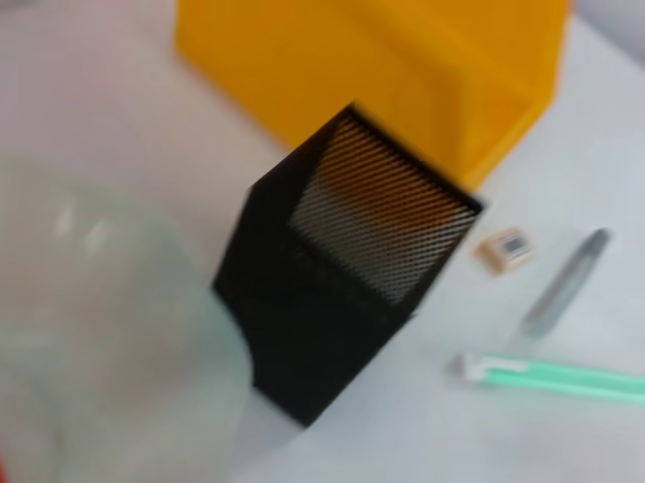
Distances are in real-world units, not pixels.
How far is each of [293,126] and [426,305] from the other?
133 millimetres

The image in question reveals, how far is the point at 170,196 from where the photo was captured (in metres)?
0.34

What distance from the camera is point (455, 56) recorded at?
28.0 cm

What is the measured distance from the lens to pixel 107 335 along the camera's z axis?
27.0cm

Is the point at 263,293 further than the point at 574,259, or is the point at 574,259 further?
the point at 574,259

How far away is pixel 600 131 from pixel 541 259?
17.7cm

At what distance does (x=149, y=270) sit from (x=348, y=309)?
95 millimetres

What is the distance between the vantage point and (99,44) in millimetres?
385

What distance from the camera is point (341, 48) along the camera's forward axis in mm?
314

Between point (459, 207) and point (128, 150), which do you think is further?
point (128, 150)

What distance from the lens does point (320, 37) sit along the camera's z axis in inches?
12.51

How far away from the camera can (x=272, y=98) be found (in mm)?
368

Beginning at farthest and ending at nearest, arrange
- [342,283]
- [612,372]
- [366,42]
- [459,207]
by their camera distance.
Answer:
[612,372] > [366,42] > [459,207] > [342,283]

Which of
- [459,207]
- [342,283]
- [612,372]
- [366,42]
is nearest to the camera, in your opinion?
[342,283]

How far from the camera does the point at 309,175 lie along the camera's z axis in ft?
0.92

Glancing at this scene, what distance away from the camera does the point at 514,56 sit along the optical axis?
0.40m

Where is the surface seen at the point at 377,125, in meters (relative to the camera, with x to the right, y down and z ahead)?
(0.026, -0.049, 0.255)

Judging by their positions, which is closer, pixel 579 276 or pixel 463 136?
pixel 463 136

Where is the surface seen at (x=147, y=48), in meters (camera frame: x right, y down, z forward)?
(-0.108, -0.126, 0.397)

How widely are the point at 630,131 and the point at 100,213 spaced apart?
0.46 meters

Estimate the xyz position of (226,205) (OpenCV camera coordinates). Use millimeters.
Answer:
(-51, -22, 348)

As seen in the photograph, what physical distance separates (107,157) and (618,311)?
33.0 cm

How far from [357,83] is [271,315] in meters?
0.14
